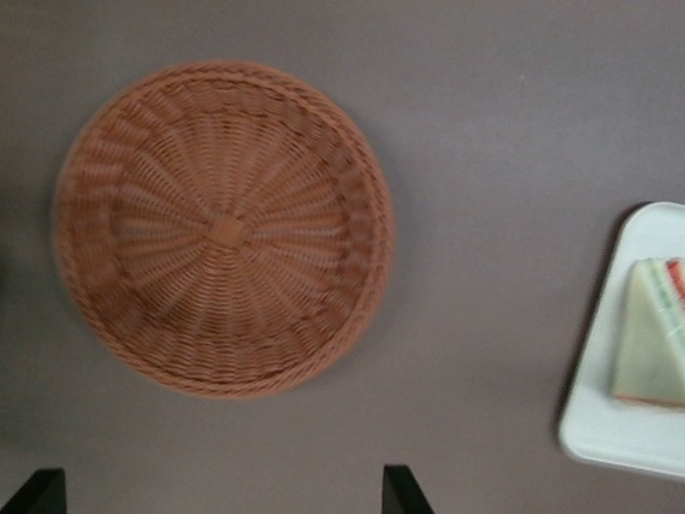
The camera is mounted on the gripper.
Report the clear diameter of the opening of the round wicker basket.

0.274 m

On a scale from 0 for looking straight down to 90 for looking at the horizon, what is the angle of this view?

10 deg

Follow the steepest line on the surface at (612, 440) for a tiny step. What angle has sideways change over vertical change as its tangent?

90 deg

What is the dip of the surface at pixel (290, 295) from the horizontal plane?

3 deg

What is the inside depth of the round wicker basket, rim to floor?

0.043 m

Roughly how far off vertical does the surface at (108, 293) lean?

39 deg

